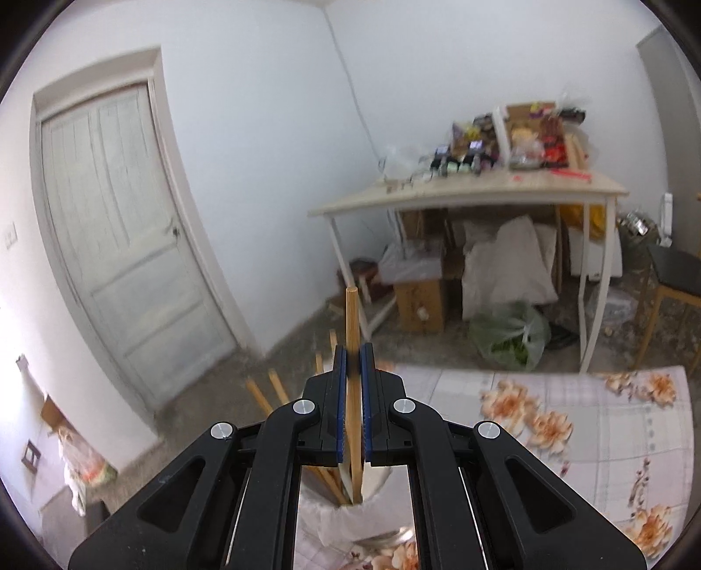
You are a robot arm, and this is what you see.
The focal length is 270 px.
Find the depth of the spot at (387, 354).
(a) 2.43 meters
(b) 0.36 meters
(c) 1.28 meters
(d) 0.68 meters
c
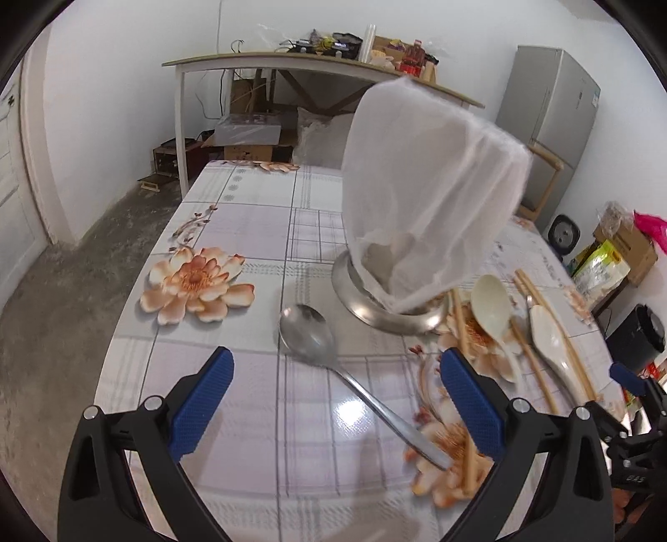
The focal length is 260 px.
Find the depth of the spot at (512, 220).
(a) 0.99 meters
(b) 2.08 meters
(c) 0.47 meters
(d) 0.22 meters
c
